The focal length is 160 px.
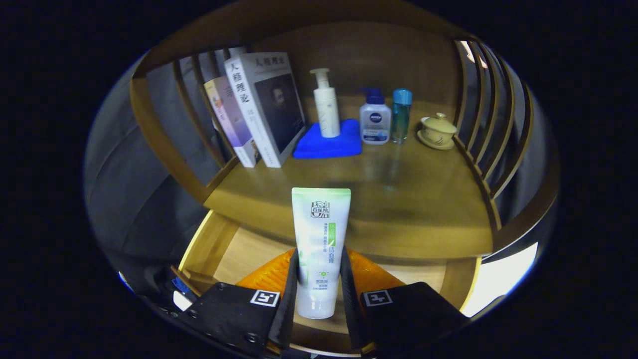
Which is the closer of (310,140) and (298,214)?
(298,214)

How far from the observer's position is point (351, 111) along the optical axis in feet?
1.25

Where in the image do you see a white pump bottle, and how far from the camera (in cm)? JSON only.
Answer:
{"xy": [326, 104], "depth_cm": 28.7}

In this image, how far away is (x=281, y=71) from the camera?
0.800 feet

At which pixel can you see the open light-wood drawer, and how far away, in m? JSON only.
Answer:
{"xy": [234, 254], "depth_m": 0.319}

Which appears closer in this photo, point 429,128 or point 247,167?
point 429,128

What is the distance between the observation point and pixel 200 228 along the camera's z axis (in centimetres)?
26.7

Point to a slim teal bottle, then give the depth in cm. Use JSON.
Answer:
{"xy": [400, 114], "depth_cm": 26.4}

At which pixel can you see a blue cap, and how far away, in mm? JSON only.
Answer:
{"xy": [375, 97], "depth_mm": 244}

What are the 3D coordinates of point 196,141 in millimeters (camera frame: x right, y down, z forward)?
(-629, -252, 603)

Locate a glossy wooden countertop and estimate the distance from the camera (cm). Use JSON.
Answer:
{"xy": [398, 199], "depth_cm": 22.5}

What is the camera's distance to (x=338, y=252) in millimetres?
114

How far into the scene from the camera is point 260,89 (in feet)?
0.69

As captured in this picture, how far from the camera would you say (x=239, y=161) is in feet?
1.20

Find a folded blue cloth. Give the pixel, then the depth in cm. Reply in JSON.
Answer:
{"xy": [326, 144], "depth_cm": 31.5}

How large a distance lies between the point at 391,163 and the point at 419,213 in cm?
12.3

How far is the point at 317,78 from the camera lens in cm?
25.3

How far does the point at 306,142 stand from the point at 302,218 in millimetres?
253

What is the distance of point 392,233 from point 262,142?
27.1cm

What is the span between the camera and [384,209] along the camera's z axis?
0.717 ft

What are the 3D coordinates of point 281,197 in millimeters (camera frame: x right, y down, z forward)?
(-69, 22, 267)

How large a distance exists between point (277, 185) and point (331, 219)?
0.20 metres

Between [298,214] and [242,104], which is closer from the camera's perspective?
[298,214]
